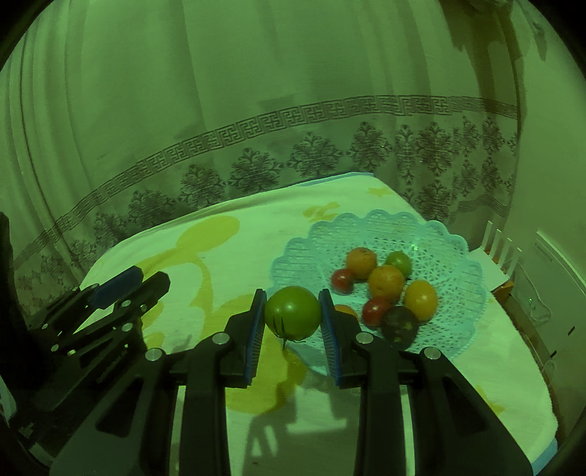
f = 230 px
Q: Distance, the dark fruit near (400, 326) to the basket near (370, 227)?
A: 0.144 meters.
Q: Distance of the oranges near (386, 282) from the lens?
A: 0.204 meters.
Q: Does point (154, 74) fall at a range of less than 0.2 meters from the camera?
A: Nope.
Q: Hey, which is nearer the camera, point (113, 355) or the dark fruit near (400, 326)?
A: Point (113, 355).
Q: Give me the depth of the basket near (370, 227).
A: 0.277 meters.
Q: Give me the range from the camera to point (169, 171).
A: 0.506 meters.
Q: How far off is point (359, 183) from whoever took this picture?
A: 0.444 meters.
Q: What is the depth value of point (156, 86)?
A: 0.374 meters.
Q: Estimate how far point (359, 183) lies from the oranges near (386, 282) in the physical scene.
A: 0.293 meters.
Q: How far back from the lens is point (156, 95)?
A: 0.388 meters.
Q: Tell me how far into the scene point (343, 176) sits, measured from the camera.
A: 0.524 meters.
